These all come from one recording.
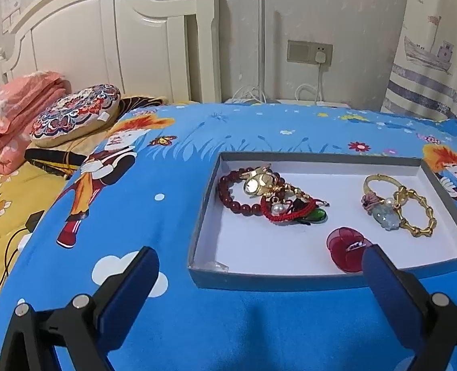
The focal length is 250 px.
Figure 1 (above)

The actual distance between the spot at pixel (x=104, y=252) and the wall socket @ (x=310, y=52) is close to 924 mm.
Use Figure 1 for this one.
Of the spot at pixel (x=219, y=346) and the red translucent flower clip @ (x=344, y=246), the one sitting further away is the red translucent flower clip @ (x=344, y=246).
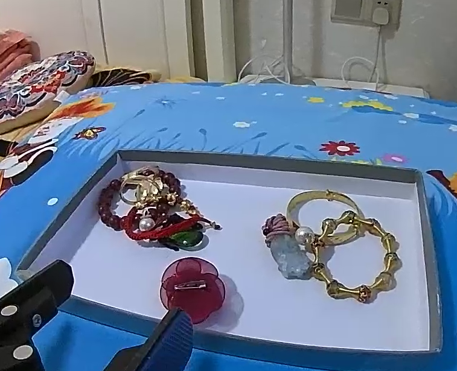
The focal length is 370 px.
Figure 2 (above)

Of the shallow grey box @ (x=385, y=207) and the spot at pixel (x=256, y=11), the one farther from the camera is the spot at pixel (x=256, y=11).
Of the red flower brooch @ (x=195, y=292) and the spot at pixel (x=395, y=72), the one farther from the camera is the spot at pixel (x=395, y=72).
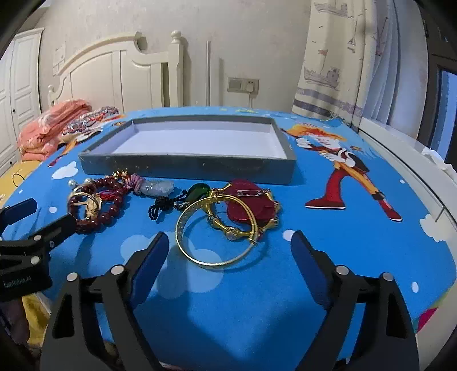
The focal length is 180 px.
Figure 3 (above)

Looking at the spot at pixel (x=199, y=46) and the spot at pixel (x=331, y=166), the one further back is the spot at pixel (x=199, y=46).
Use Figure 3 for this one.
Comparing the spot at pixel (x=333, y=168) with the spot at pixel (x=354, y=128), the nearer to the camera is the spot at pixel (x=333, y=168).
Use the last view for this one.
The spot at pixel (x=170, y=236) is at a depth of 131 mm.
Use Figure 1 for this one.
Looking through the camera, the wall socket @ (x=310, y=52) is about 809 mm away.
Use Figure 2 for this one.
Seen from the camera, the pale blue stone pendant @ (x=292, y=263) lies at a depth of 243 mm.
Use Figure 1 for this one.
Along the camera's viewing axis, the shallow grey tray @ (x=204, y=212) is 239 mm out.
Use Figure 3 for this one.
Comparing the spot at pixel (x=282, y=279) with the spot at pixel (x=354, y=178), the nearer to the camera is the spot at pixel (x=282, y=279).
